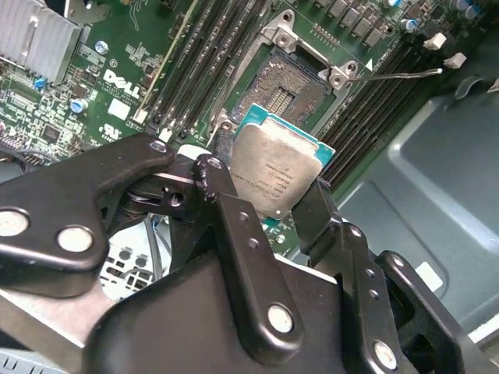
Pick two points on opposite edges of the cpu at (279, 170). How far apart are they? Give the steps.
Real span ≈ 4.2 cm
Endpoints: (233, 143), (308, 188)
Apparent span = √((308 − 233)² + (188 − 143)²) = 87 px
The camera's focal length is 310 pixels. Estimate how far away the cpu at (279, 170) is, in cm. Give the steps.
Depth = focal length × real span ÷ apparent span = 310 × 4.2 ÷ 87 = 15.0 cm
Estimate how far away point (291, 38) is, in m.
0.201
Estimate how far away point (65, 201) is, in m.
0.067
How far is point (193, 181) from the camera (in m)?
0.107
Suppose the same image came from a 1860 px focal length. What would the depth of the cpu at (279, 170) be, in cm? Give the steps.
Depth = focal length × real span ÷ apparent span = 1860 × 4.2 ÷ 87 = 89.8 cm
